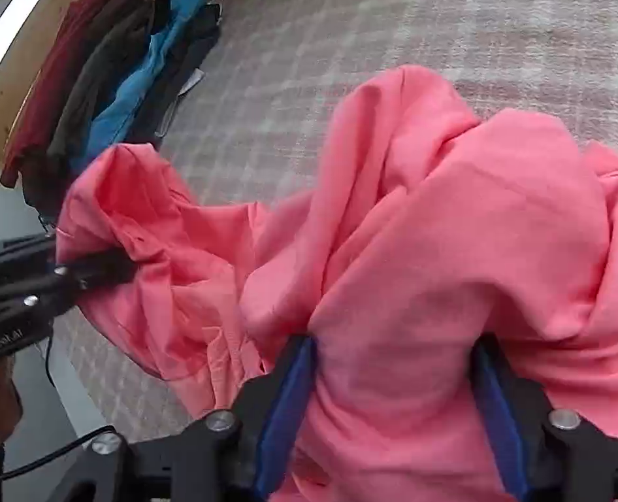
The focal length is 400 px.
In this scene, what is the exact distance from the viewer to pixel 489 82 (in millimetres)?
187

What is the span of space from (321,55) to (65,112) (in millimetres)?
288

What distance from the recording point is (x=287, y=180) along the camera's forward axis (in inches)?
10.50

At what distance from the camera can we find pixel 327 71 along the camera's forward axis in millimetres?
277

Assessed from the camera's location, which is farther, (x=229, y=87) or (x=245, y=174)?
(x=229, y=87)

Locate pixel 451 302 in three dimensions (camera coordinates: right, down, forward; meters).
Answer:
(0.036, 0.013, 0.097)

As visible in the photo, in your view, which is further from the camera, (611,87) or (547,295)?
(611,87)

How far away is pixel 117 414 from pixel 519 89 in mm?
437

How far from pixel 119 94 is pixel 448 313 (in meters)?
0.445

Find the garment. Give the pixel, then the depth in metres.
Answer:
[456,260], 0.095 metres

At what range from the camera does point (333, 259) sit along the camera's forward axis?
11.9cm

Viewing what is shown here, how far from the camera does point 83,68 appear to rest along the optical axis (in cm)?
37.3

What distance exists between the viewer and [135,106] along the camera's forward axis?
1.363 ft

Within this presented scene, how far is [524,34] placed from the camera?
0.180m

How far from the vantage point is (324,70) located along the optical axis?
11.02 inches

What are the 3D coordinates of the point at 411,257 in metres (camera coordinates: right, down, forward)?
(0.025, 0.002, 0.098)

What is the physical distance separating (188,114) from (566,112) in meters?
0.373

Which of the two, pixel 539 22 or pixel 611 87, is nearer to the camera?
pixel 611 87
